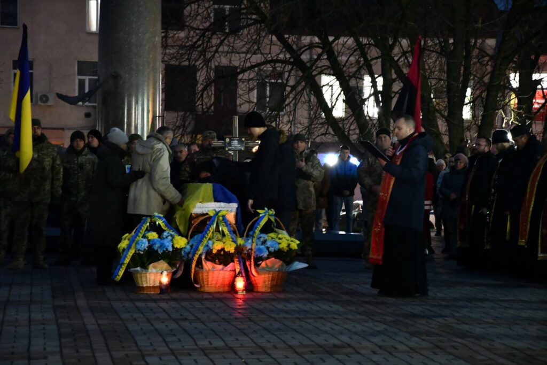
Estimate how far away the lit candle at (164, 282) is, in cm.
1139.8
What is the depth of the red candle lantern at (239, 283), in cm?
1150.8
